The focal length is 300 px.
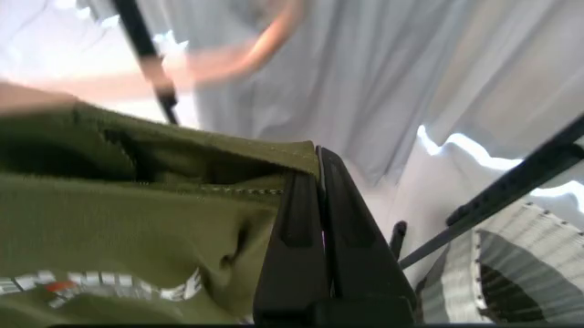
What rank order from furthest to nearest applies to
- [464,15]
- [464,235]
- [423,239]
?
[423,239], [464,15], [464,235]

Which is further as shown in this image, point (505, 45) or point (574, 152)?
point (505, 45)

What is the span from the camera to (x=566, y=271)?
2.232 ft

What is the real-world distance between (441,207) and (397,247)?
0.293m

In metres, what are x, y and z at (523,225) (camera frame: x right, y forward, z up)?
(0.563, 0.700, -0.155)

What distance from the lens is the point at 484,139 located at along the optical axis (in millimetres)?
1256

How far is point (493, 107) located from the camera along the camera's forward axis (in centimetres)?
112.5

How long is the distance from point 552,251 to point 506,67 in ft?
2.077

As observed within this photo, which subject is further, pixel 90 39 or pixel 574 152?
pixel 90 39

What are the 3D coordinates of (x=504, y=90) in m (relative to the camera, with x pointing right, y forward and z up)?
(0.778, 1.058, 0.259)

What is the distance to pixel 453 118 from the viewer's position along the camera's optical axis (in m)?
1.239

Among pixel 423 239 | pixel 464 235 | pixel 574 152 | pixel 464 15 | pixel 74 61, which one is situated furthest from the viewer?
pixel 74 61

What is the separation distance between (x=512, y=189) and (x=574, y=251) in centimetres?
37.3

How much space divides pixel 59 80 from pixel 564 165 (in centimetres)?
181.5

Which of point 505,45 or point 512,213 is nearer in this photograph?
point 512,213

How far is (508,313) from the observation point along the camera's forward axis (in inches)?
32.99

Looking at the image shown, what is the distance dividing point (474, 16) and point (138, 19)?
0.959 meters

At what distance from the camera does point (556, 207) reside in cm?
117.9

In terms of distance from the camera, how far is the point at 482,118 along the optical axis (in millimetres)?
1191

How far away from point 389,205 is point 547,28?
73.5 cm

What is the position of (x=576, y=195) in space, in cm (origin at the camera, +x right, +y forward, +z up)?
(119.5, 121.0, -14.3)

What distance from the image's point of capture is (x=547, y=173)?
1.311ft

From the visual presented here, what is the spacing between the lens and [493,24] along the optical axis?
909mm
